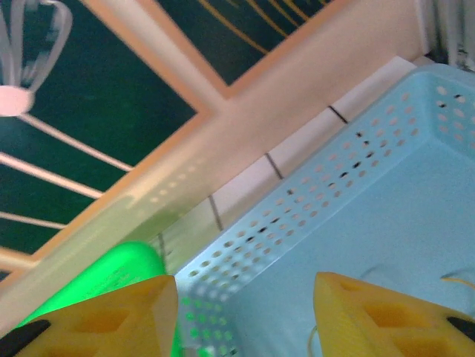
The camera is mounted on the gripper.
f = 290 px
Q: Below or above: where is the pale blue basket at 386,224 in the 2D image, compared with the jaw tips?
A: Above.
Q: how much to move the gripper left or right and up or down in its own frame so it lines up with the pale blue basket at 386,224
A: Right by 13.0 cm; down by 7.7 cm.
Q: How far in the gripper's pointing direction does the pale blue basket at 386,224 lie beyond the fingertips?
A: 14.8 cm.
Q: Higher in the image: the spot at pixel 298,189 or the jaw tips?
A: The spot at pixel 298,189.
